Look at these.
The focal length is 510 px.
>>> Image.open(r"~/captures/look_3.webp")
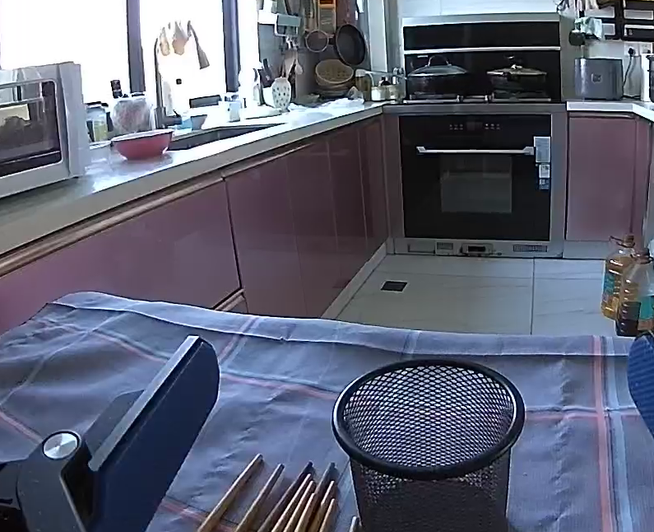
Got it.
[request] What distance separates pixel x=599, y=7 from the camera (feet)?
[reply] ~7.0 feet
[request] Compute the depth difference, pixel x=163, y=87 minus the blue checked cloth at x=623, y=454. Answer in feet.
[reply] ~4.5 feet
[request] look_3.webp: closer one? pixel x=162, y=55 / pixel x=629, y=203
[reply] Pixel x=162, y=55
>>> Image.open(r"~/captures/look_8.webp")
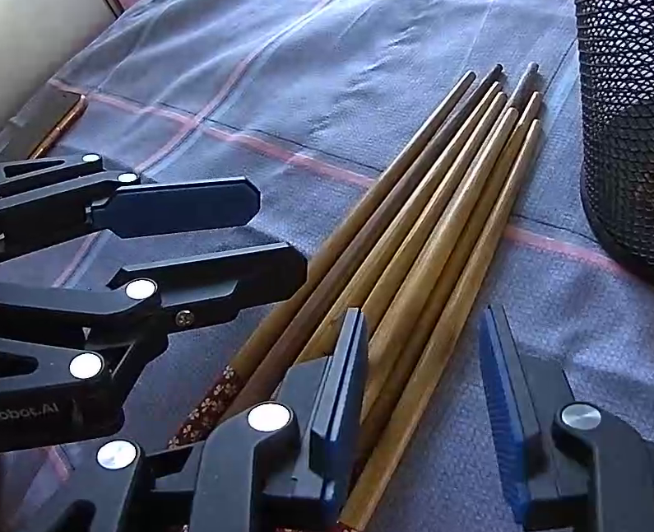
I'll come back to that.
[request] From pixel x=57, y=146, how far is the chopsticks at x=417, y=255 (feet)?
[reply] ~0.9 feet
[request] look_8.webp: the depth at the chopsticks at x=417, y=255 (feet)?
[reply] ~0.5 feet
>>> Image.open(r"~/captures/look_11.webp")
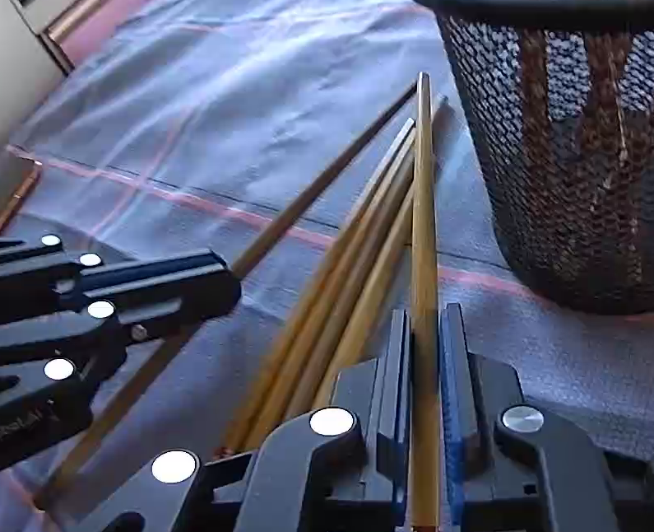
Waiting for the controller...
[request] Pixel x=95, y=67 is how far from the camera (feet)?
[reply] ~1.4 feet
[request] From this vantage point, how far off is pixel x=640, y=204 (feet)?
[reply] ~0.3 feet
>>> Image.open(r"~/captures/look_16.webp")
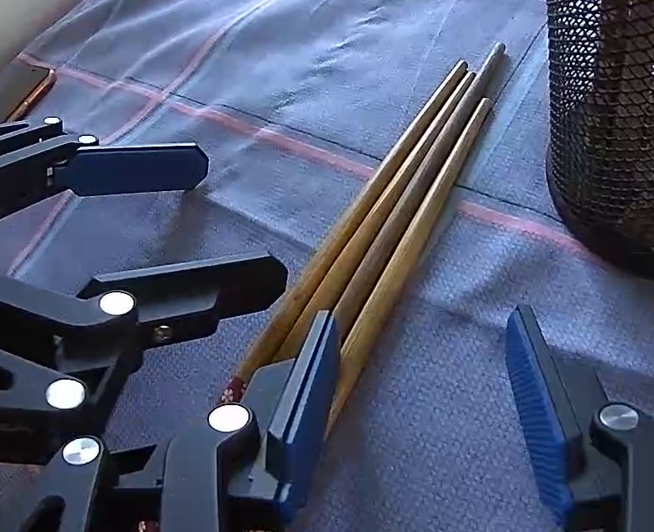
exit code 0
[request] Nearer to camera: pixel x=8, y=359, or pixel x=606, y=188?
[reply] Pixel x=8, y=359
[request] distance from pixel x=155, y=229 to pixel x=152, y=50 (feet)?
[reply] ~0.5 feet
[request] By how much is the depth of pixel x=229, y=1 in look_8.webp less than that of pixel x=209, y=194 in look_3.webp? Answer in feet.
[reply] 2.8 feet
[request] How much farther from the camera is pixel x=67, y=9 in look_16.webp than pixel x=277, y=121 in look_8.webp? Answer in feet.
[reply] 0.8 feet
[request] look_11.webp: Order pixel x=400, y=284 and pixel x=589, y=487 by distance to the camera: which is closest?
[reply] Pixel x=589, y=487
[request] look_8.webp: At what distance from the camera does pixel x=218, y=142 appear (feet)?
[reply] ~0.8 feet
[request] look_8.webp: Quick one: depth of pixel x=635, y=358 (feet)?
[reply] ~0.4 feet
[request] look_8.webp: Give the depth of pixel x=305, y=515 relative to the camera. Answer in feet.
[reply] ~0.2 feet
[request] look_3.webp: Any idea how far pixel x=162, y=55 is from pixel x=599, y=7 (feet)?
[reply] ~7.2 feet
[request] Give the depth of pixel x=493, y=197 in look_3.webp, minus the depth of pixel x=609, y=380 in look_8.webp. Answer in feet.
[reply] 7.2 feet
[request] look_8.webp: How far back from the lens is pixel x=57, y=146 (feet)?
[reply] ~1.0 feet
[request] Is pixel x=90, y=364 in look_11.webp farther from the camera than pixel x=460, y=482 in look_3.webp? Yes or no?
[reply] No
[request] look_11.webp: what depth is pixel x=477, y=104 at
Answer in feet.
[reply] ~0.3 feet
